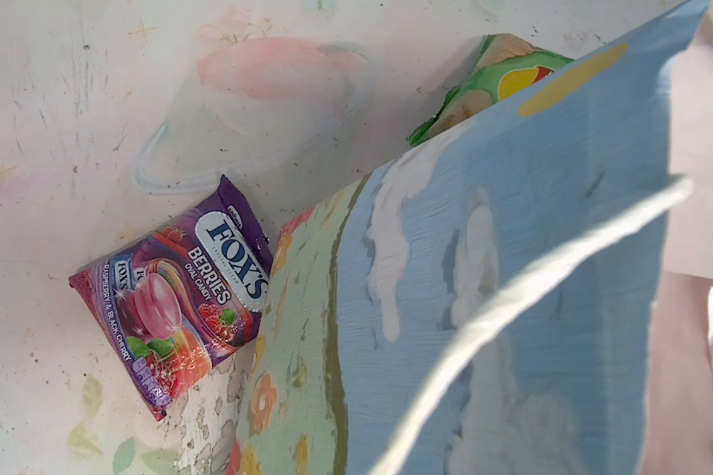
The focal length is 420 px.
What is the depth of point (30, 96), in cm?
42.4
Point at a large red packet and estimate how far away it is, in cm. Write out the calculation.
Position in the image: (173, 294)
Edge pixels: (114, 348), (268, 248)
Size in the image = sqrt((268 - 114)^2 + (348 - 248)^2) = 184 px
Real size ≈ 14.5 cm
Distance from the camera = focal length * real size / size in the image = 420 * 14.5 / 184 = 33.1 cm
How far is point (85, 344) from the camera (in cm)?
36.1
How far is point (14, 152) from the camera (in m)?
0.407
